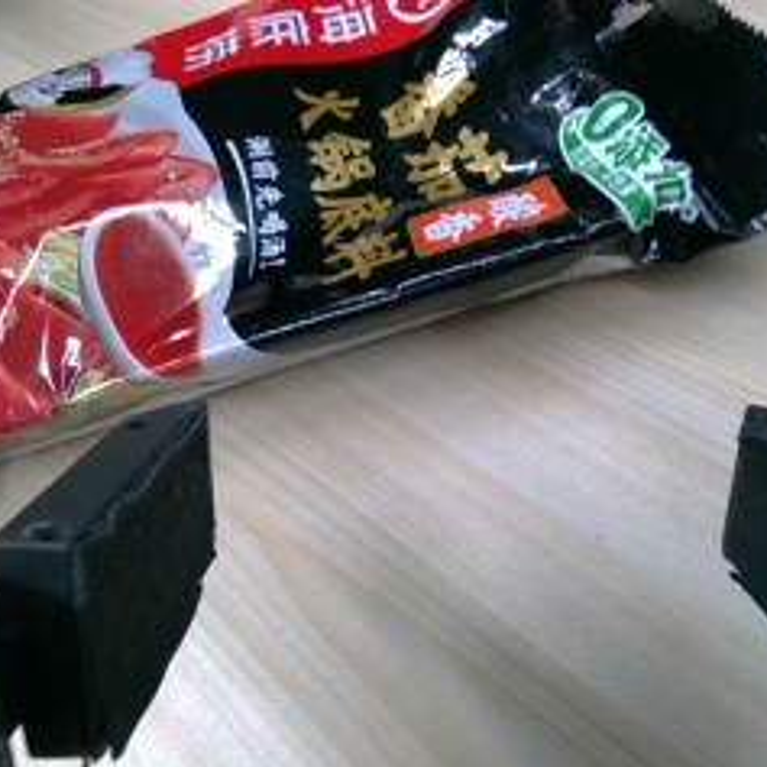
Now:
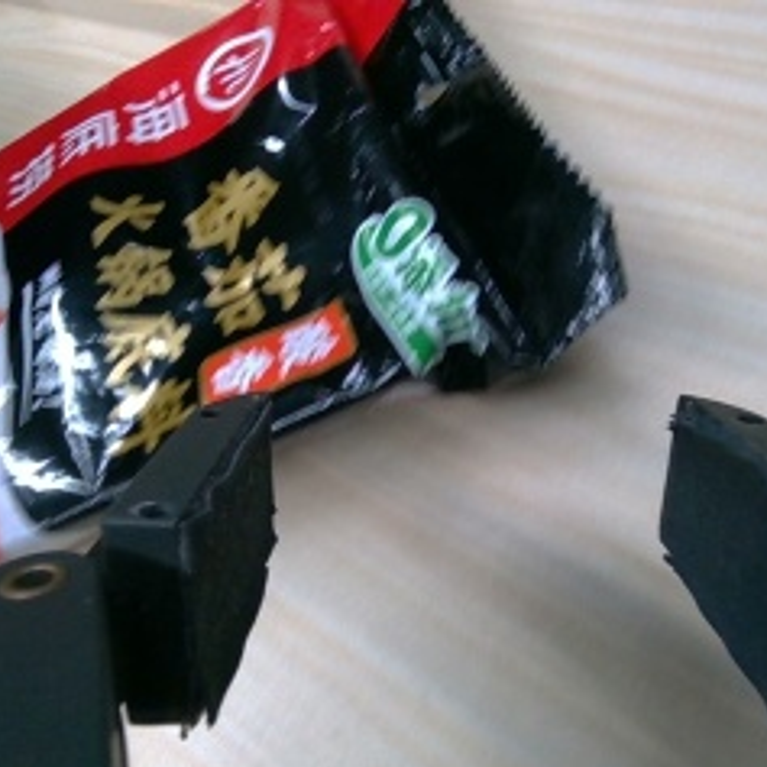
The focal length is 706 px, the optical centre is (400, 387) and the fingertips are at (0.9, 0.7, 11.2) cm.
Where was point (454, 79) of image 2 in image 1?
[659, 2]
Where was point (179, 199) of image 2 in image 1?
[374, 95]
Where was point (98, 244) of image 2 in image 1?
[306, 129]
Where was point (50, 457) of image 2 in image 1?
[263, 284]
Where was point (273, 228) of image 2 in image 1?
[473, 119]
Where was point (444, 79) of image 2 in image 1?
[648, 3]
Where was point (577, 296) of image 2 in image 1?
out of view
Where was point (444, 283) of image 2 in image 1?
[659, 158]
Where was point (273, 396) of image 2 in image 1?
[483, 241]
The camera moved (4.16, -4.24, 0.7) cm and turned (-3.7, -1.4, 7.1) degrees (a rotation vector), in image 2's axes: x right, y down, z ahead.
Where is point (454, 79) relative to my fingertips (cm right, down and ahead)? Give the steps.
In image 1: (659, 2)
Lens distortion: small
Without the rotation = (659, 2) rotated by (3.7, 1.4, -7.1) degrees = (634, -95)
Disparity in x = 634 - 454 = 180 px
Pixels from centre = 634 - 400 = 234 px
Depth = (focal length × move right - pixels from centre × move ahead) / disparity = (706 × 4.16 - 234 × 0.7) / 180 = (2936.96 - 163.8) / 180 = 2773.16 / 180 = 15.4 cm
Right of the camera = (x - centre x) × depth / focal length = (454 - 400) × 15.4 / 706 = 1.2 cm
Down from the camera = (y - centre y) × depth / focal length = (79 - 387) × 15.4 / 706 = -6.7 cm
From the fingertips = (right, down, depth) - fingertips = (1.2, -6.7, 15.4) - (0.9, 0.7, 11.2) = (0.3, -7.4, 4.2) cm
If I closed now, would that point be between the fingertips? no
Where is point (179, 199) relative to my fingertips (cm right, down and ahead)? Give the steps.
In image 1: (374, 95)
Lens distortion: small
Without the rotation = (374, 95) rotated by (3.7, 1.4, -7.1) degrees = (351, 45)
Disparity in x = 351 - 179 = 172 px
Pixels from centre = 351 - 400 = -49 px
Depth = (focal length × move right - pixels from centre × move ahead) / disparity = (706 × 4.16 - (-49) × 0.7) / 172 = (2936.96 - (-34.3)) / 172 = 2971.26 / 172 = 17.3 cm
Right of the camera = (x - centre x) × depth / focal length = (179 - 400) × 17.3 / 706 = -5.4 cm
Down from the camera = (y - centre y) × depth / focal length = (199 - 387) × 17.3 / 706 = -4.6 cm
From the fingertips = (right, down, depth) - fingertips = (-5.4, -4.6, 17.3) - (0.9, 0.7, 11.2) = (-6.3, -5.3, 6.1) cm
If I closed now, would that point be between the fingertips? no
